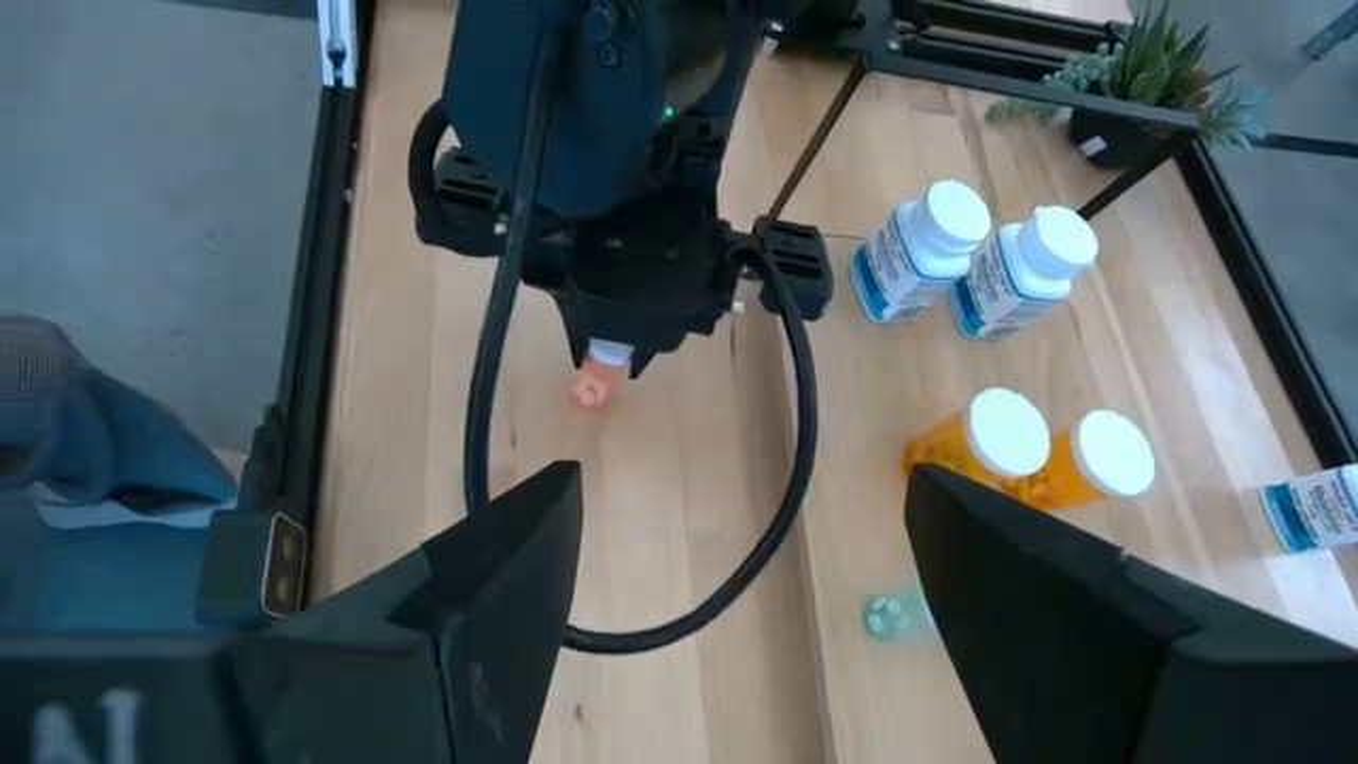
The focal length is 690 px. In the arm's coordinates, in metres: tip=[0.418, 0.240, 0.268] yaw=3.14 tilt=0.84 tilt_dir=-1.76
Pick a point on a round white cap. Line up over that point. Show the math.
Round white cap: at (1057, 240)
Where the gripper would land: (585, 649)
Gap right in the image ≈ 0.235 m
Gap up in the image ≈ 0.203 m
Image right, in the arm's axes = (cos(yaw), sin(yaw)) = (cos(3.14), sin(3.14)) = (-1.000, 0.002)
Image up, in the arm's axes = (-sin(yaw), cos(yaw)) = (-0.002, -1.000)
Move = gap right * image right + gap up * image up = 0.235 * (-1.000, 0.002) + 0.203 * (-0.002, -1.000) = (-0.235, -0.203) m
Target = tip + move = (0.418, 0.240) + (-0.235, -0.203) = (0.183, 0.037) m
Length of the move = sqrt((-0.235)^2 + (-0.203)^2) = 0.311 m
Lined up already (within 0.02 m)? 0.311 >= 0.02, so no
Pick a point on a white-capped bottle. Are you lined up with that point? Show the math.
White-capped bottle: at (913, 262)
Where the gripper would land: (585, 649)
Gap right in the image ≈ 0.160 m
Gap up in the image ≈ 0.195 m
Image right, in the arm's axes = (cos(yaw), sin(yaw)) = (cos(3.14), sin(3.14)) = (-1.000, 0.002)
Image up, in the arm's axes = (-sin(yaw), cos(yaw)) = (-0.002, -1.000)
Move = gap right * image right + gap up * image up = 0.160 * (-1.000, 0.002) + 0.195 * (-0.002, -1.000) = (-0.160, -0.195) m
Target = tip + move = (0.418, 0.240) + (-0.160, -0.195) = (0.258, 0.045) m
Length of the move = sqrt((-0.160)^2 + (-0.195)^2) = 0.252 m
Lined up (within 0.02 m)? 0.252 >= 0.02, so no
